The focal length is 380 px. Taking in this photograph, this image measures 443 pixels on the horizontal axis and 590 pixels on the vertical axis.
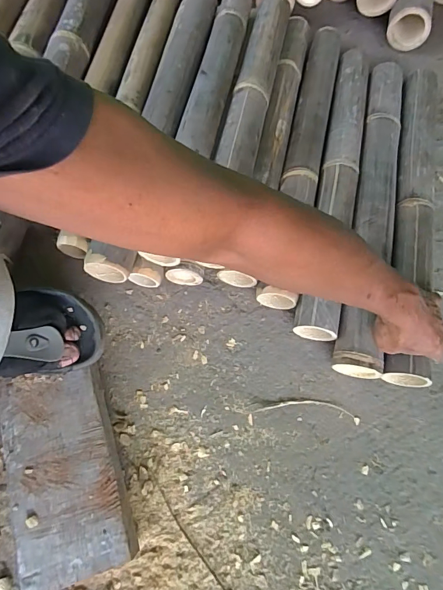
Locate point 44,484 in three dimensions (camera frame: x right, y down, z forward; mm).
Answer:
(-210, 220, 460)

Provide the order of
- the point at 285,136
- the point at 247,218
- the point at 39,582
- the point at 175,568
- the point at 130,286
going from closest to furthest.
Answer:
the point at 247,218 < the point at 39,582 < the point at 175,568 < the point at 130,286 < the point at 285,136

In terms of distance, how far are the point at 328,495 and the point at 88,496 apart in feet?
1.00

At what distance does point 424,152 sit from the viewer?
0.67 m

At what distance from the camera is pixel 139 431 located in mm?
540

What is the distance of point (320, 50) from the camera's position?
776 millimetres

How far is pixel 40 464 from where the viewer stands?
1.527ft

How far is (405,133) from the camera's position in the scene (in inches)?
27.88

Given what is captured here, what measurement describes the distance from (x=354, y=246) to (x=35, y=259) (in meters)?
0.48

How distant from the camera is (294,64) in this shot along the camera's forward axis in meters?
0.74

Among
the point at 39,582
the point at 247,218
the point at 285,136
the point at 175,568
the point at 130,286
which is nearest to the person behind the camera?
the point at 247,218

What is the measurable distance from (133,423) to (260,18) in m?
0.77

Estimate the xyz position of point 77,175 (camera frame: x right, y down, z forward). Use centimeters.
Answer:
(-6.5, -5.4, 16.5)

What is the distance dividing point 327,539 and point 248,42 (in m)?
0.83

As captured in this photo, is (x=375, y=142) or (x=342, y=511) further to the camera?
(x=375, y=142)

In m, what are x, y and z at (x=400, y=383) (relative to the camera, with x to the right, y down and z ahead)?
(0.261, 0.126, 0.576)

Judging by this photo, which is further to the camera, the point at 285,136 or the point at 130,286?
the point at 285,136

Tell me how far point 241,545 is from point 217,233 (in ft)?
1.46

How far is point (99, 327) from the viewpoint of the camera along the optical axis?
0.51 meters

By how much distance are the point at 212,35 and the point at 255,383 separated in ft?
2.07

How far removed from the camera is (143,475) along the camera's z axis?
1.709 ft

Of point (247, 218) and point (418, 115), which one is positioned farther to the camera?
point (418, 115)

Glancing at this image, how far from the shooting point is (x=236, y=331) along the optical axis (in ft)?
1.94
